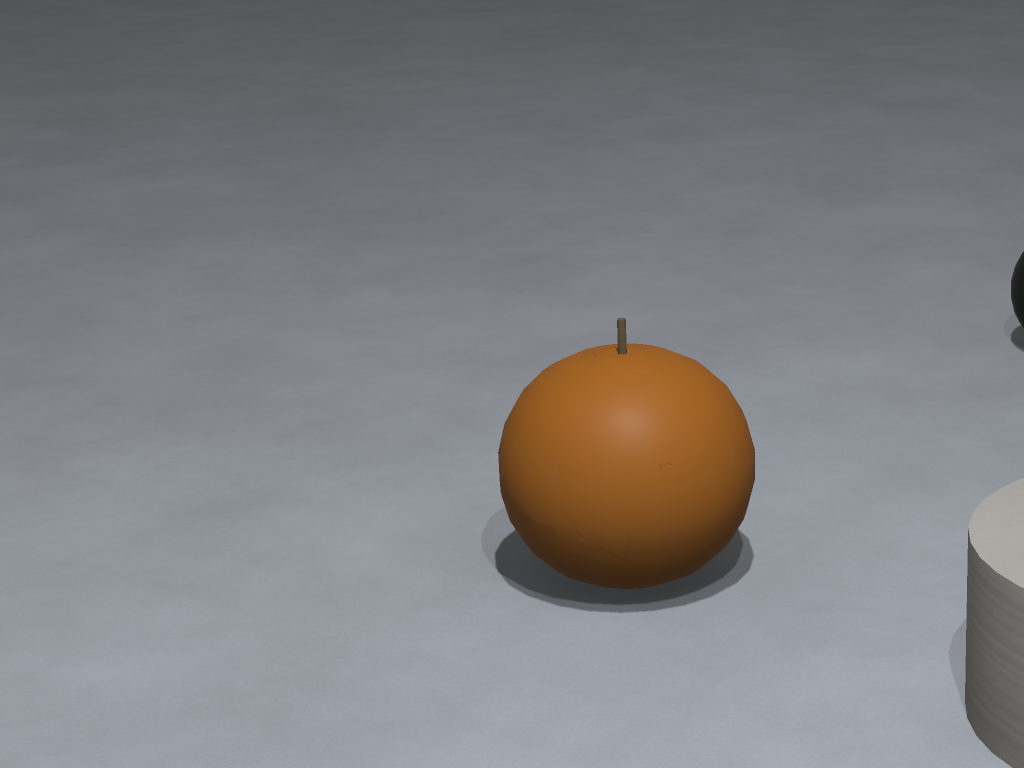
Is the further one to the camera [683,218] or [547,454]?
[683,218]

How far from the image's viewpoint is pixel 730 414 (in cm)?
63.9

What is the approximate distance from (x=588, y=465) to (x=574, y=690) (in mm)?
63

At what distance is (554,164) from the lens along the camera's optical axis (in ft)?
3.82

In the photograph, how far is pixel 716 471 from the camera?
0.63 meters

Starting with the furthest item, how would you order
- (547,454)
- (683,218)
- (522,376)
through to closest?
(683,218) → (522,376) → (547,454)

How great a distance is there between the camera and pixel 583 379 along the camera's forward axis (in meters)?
0.64

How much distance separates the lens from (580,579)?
64.6 cm

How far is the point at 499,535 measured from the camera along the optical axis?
701 millimetres

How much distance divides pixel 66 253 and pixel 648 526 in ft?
1.62

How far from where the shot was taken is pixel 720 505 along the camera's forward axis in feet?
2.07

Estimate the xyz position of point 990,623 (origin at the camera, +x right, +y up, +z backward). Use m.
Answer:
(0.115, -0.058, -0.547)

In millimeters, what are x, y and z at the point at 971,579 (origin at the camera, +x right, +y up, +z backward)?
(113, -48, -559)

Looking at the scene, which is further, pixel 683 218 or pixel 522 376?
pixel 683 218

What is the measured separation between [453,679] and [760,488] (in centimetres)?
16.0

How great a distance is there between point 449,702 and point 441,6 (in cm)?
111.7

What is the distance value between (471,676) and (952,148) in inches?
24.76

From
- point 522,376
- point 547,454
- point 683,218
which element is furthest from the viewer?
point 683,218

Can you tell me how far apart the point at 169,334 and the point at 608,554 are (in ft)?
1.11

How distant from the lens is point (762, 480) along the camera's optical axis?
734mm

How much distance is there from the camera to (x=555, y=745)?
56.9 centimetres

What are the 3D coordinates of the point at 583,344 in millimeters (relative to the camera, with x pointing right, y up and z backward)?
(28, 15, -878)
